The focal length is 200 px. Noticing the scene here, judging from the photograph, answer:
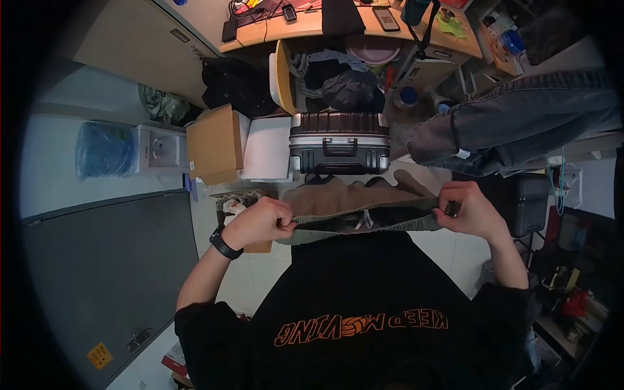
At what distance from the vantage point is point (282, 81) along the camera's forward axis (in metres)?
0.714

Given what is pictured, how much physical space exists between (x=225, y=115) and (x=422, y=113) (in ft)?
4.236

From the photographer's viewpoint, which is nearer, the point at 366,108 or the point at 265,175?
the point at 366,108

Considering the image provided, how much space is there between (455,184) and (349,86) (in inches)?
27.08

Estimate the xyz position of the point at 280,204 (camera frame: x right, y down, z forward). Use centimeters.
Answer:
(-8.1, 2.0, 34.7)

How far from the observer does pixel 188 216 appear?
1.548 m

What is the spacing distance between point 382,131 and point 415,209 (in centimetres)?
44.8

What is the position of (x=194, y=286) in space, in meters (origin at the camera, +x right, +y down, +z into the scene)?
(-0.243, 0.172, 0.282)

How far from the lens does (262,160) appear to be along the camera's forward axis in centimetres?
115.1

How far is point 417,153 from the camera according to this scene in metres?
0.655

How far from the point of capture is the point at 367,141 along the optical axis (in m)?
0.762

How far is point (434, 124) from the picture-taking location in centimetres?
51.6

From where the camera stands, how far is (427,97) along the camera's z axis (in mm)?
1186

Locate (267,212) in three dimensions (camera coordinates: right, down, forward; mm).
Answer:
(-99, 32, 325)

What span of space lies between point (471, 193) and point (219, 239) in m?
0.428

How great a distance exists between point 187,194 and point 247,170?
906mm

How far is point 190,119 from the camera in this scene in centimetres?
132.4

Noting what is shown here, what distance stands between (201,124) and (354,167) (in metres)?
0.876

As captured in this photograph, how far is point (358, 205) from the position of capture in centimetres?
44.6
